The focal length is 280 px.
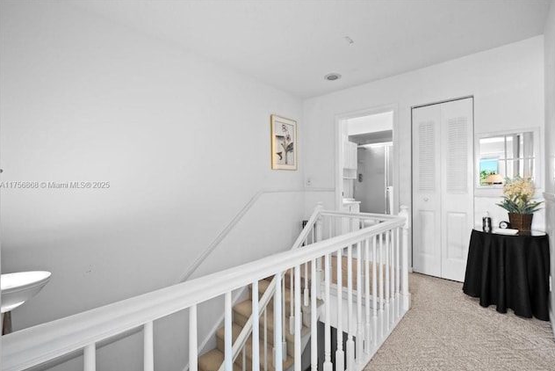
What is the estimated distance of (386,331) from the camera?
2.03m

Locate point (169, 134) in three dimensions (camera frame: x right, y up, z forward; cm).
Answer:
(-105, 50, 268)

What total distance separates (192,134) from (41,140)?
123 centimetres

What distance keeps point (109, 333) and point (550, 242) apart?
2935 mm

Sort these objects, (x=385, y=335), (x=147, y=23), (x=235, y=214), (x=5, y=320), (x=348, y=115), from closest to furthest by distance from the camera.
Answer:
(x=5, y=320) → (x=385, y=335) → (x=147, y=23) → (x=235, y=214) → (x=348, y=115)

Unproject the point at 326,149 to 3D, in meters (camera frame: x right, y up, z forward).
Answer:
(0.73, 0.55, 4.15)

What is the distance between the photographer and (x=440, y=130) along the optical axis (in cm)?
314

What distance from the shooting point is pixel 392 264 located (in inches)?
85.7

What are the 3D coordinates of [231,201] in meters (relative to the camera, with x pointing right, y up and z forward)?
(-0.54, -0.19, 3.25)

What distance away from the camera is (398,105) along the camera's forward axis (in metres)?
3.44

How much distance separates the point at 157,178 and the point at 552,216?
3198 millimetres

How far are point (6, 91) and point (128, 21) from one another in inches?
42.3

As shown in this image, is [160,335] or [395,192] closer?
[160,335]

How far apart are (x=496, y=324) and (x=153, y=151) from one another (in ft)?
10.5

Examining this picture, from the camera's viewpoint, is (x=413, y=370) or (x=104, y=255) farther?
(x=104, y=255)

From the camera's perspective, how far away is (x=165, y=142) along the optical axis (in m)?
2.66

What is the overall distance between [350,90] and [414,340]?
3.11 m

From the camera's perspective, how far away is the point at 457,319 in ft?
7.28

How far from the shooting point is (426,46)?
108 inches

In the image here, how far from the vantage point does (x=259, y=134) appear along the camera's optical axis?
12.0 feet

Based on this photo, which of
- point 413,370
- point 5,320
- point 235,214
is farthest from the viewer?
point 235,214

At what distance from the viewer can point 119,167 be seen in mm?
2354

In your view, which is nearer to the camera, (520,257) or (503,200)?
(520,257)
